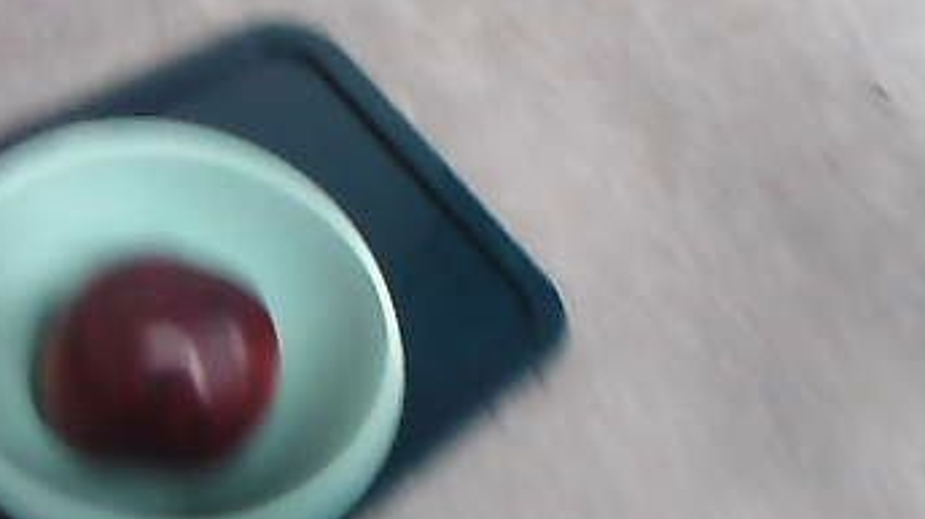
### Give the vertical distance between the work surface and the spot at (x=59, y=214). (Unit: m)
0.042

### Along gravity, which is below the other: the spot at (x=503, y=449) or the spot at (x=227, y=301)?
spot at (x=503, y=449)

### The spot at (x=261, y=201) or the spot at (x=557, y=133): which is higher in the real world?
spot at (x=261, y=201)

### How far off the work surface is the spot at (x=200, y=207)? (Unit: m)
0.038

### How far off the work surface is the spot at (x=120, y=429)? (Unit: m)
0.035

